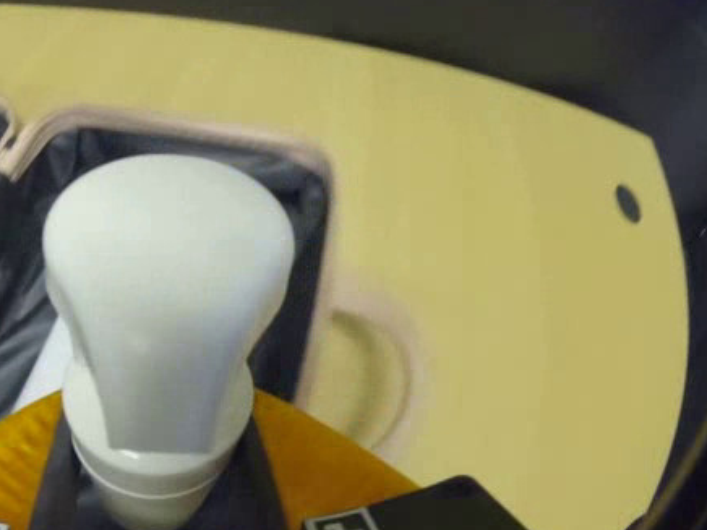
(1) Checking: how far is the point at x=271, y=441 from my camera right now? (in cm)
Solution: about 11.9cm
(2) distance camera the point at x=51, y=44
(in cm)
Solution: about 45.9cm
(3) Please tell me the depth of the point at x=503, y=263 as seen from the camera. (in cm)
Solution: about 43.3cm
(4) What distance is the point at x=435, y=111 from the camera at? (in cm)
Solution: about 51.0cm
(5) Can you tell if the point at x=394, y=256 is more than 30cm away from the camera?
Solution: yes
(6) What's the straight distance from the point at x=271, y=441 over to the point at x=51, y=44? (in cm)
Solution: about 55.3cm
